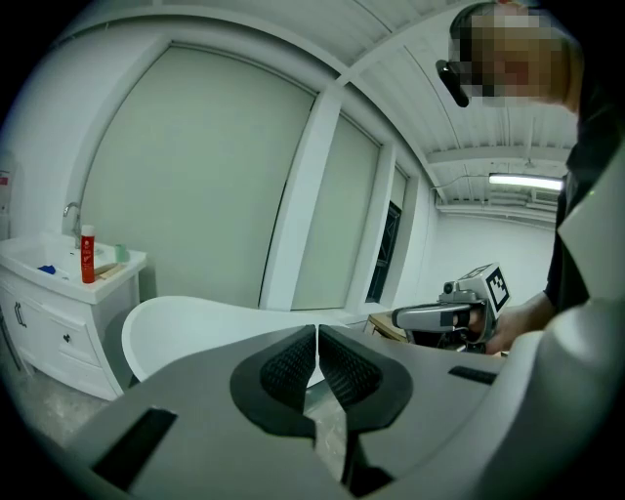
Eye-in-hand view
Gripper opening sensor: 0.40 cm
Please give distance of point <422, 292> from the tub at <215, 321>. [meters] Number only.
3.32

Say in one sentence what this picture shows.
It shows a gripper's view of a bathroom-like setup, with a person standing close by on the right.

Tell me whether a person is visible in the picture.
Yes, a person is visible on the right side.

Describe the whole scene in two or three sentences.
A fisheye view looks past a gripper's dark, textured fingers into a bright white room with a bathtub and a sink on a white cabinet. On the right, a person in dark clothing with a blurred face holds a device with a black-and-white marker on it. Large pale panels line the wall, and a light fixture is lit on the ceiling.

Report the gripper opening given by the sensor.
The gripper opening reads 0.40 cm.

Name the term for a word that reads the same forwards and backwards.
A palindrome

